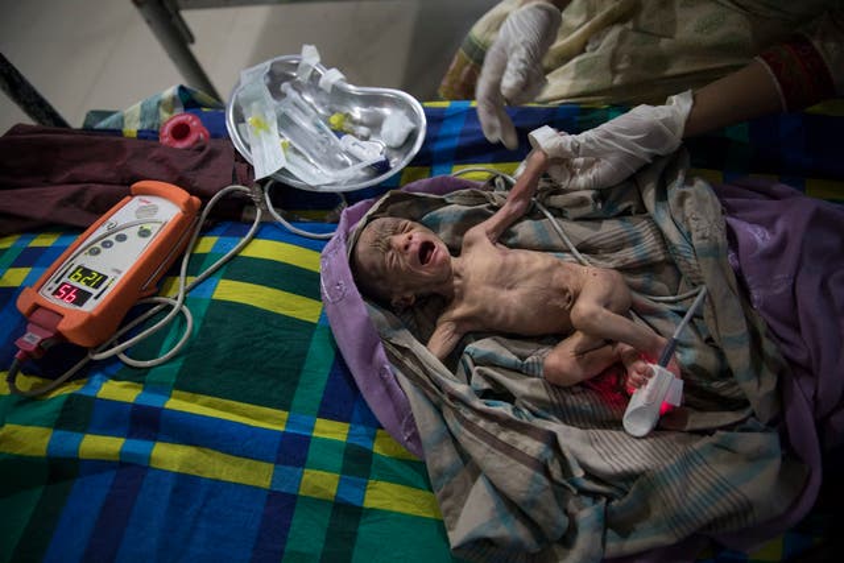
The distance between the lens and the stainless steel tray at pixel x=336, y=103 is 68.8 centimetres.
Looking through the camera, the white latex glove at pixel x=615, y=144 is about 51.5 centimetres away.
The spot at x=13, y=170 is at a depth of 60.2 centimetres.
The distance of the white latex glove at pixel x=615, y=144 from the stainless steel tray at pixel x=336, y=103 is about 32.9 centimetres.
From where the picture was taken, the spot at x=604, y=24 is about 62.3 centimetres away.
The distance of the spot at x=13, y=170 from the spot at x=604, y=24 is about 62.5 centimetres.
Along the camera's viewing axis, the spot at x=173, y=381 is 49.1 centimetres out.
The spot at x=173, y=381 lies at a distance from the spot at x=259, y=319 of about 8.5 centimetres.
